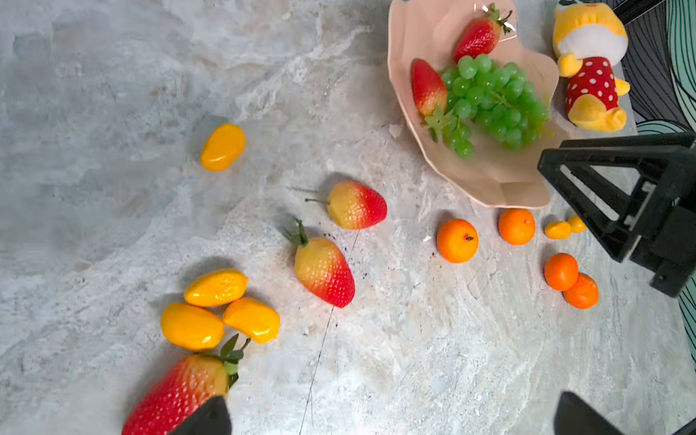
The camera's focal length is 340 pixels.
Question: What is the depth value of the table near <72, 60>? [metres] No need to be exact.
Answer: 0.26 metres

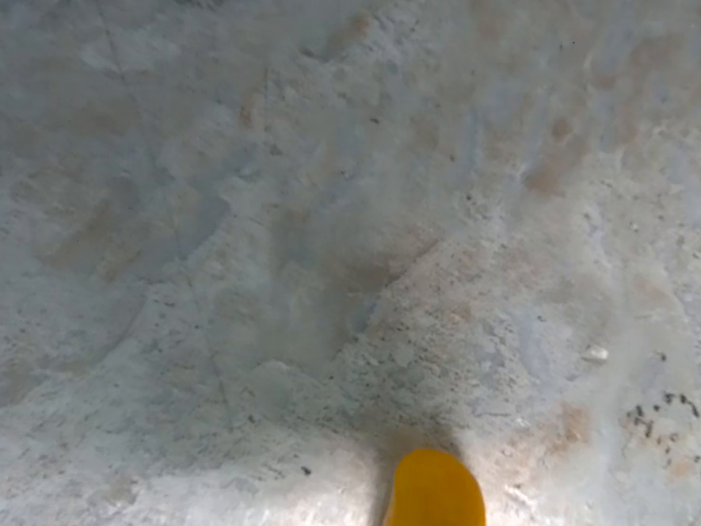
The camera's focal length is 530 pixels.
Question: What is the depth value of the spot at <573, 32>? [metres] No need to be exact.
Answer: 0.11 metres

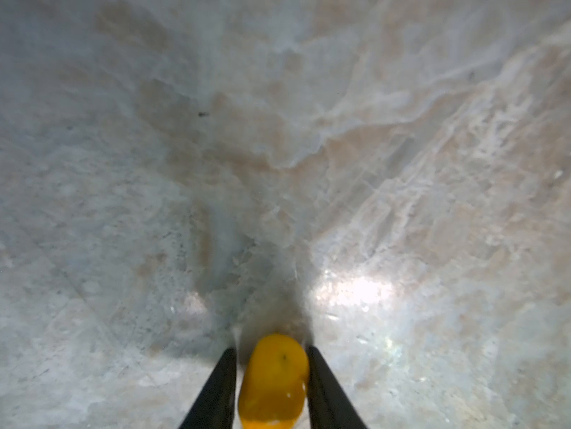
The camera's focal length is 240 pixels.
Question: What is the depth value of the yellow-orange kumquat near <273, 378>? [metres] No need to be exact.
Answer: 0.08 metres

